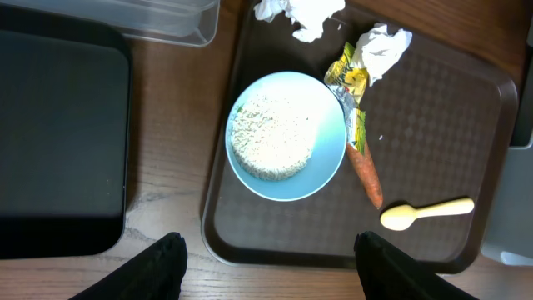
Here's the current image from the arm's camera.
After a horizontal flip of this frame, like a selfie preview, where would the carrot appear: left or right? left
Would the carrot mostly fit inside a crop of the image's left half? no
